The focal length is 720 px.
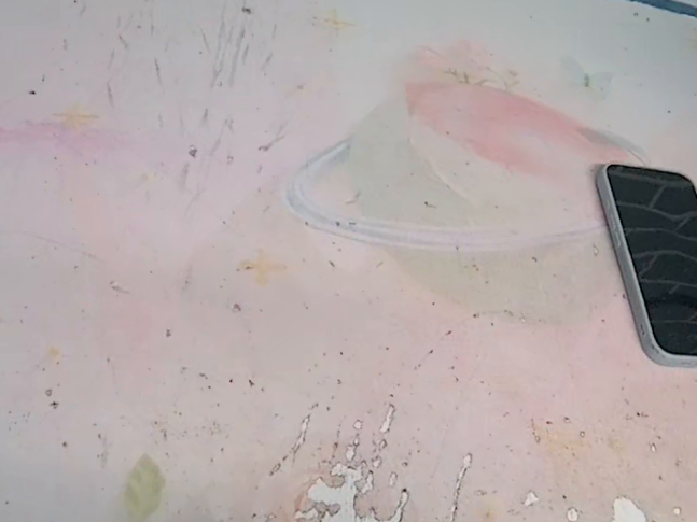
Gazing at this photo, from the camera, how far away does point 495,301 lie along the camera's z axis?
0.42 m

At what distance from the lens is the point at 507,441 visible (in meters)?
0.37

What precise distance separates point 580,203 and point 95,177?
0.30 metres

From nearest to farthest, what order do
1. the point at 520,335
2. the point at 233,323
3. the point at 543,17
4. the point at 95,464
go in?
the point at 95,464, the point at 233,323, the point at 520,335, the point at 543,17

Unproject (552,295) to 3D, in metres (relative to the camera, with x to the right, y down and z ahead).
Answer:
(0.124, 0.022, 0.437)

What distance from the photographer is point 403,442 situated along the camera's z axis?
35.5 cm

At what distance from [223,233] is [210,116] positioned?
0.09 meters

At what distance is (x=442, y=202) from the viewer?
1.532ft

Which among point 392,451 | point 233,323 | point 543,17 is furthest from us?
point 543,17

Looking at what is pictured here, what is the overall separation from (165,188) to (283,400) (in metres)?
0.14

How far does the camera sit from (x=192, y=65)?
497 millimetres

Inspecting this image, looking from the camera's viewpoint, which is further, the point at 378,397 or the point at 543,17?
the point at 543,17

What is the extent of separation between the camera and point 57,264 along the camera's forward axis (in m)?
0.39

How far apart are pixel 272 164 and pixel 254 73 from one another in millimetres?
74

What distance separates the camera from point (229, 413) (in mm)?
348

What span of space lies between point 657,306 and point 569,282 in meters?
0.06

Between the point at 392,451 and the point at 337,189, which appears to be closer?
the point at 392,451

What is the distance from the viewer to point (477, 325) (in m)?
0.41

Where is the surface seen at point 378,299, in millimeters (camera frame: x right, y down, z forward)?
(17, 23, 409)

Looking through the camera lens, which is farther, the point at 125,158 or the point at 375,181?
the point at 375,181

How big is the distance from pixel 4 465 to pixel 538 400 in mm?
262

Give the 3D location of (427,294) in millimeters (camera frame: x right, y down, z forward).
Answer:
(46, 21, 418)

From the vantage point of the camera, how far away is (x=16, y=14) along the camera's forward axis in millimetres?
492
